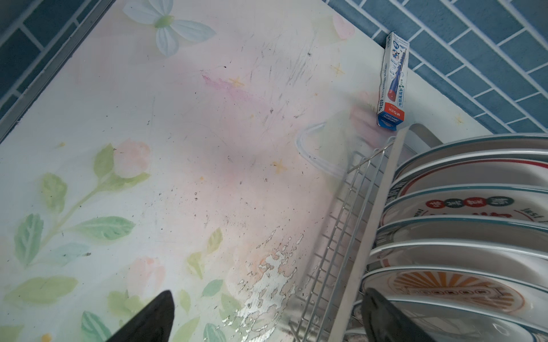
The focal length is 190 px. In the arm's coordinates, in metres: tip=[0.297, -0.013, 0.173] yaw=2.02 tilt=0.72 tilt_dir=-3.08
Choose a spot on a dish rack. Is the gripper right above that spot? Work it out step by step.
Dish rack: pixel (334, 280)
Going straight down, the gripper lands at: (224, 253)
Gap right in the image ≈ 0.165 m
Gap up in the image ≈ -0.044 m
Image right, in the arm's axes = (cos(yaw), sin(yaw)) = (cos(2.02), sin(2.02)) = (-0.434, 0.901)
Image up, in the arm's axes = (-sin(yaw), cos(yaw)) = (-0.901, -0.434)
Move = gap right × image right + gap up × image up = 0.165 × (-0.434, 0.901) + (-0.044) × (-0.901, -0.434) = (-0.032, 0.168) m
Target = tip + move = (0.297, -0.013) + (-0.032, 0.168) = (0.265, 0.155) m
Distance to move = √((-0.032)² + 0.168²) = 0.171 m
Lined up (within 0.02 m)? 0.171 ≥ 0.02, so no
